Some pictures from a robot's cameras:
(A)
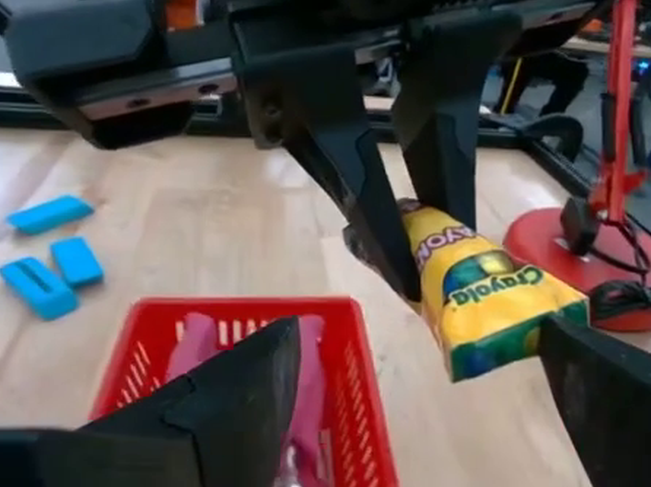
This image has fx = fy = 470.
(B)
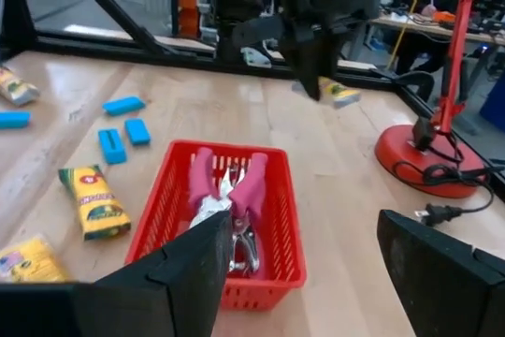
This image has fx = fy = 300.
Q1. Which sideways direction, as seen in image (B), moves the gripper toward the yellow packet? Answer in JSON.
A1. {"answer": "left"}

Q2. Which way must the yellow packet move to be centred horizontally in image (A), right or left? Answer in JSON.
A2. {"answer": "left"}

